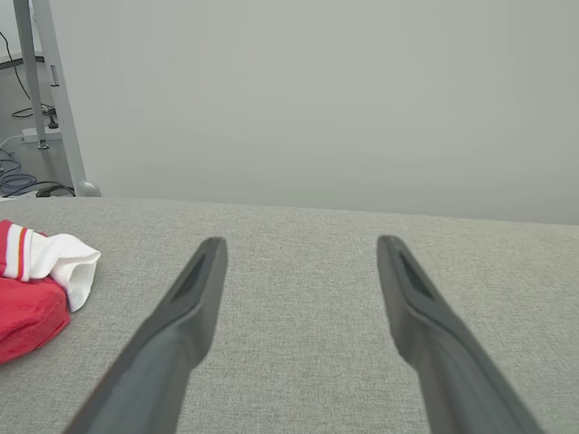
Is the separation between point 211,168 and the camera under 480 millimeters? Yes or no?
No
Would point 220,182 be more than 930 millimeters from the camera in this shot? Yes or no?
No
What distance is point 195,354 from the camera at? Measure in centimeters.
8.1 centimeters
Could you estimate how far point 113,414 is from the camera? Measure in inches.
2.4 inches
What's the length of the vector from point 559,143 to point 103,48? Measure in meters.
0.756 meters
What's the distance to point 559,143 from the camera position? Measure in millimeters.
624 millimeters
